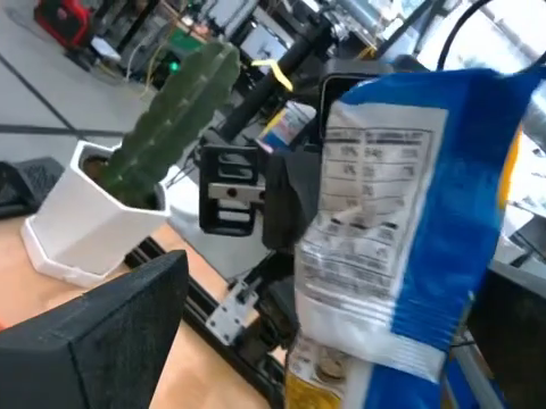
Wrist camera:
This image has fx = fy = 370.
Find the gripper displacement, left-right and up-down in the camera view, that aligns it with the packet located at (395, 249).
1.4 cm right, 1.9 cm up
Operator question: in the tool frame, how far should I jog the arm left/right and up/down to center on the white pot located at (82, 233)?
25.4 cm left, 12.0 cm down
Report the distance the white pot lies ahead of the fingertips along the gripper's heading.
29.8 cm
